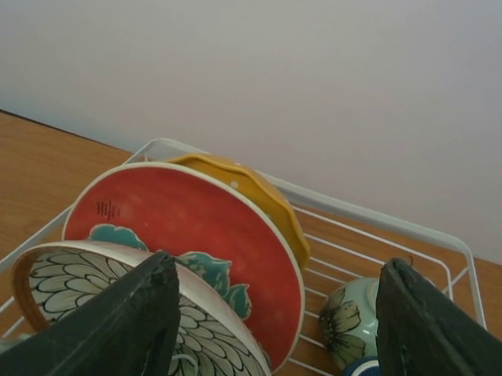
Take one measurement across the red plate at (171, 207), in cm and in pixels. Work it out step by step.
Actual size ≈ 19.0 cm
Edges: (95, 181), (303, 310)
Size in pixels = √((303 − 95)² + (310 − 181)²) = 245 px
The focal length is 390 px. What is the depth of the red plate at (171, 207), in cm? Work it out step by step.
Distance from the camera = focal length × actual size ÷ size in pixels = 390 × 19.0 ÷ 245 = 30.2 cm
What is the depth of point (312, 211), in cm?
61.4
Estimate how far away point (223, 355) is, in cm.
29.4
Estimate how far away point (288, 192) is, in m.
0.633
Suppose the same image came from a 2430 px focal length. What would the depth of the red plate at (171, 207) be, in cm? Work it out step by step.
Distance from the camera = focal length × actual size ÷ size in pixels = 2430 × 19.0 ÷ 245 = 188.4 cm
